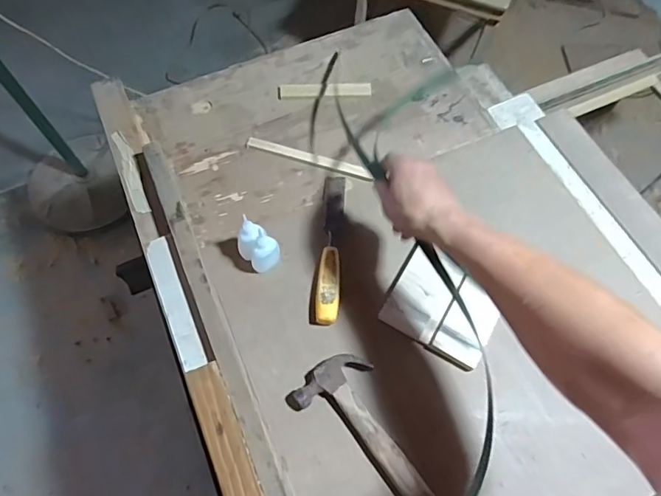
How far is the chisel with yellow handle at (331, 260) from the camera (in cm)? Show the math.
Edge pixels: (333, 177), (325, 325)
True size ≈ 21.3 cm
Size in the image = √((333 − 325)² + (325 − 177)²) = 148 px
Focal length ≈ 470 px
Distance from the camera = focal length × true size / size in the image = 470 × 21.3 / 148 = 67.6 cm
